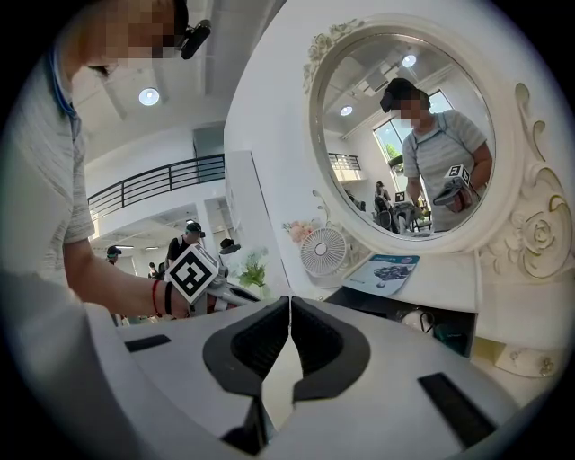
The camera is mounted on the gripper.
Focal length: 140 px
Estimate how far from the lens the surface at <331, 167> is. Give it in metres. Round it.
0.44 metres

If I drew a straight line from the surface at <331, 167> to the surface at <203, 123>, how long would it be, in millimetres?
5001 millimetres

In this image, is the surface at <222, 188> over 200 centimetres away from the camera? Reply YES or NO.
YES

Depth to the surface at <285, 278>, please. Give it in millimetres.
1216 millimetres

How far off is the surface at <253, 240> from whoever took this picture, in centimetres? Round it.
115 centimetres

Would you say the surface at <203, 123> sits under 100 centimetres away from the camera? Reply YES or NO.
NO

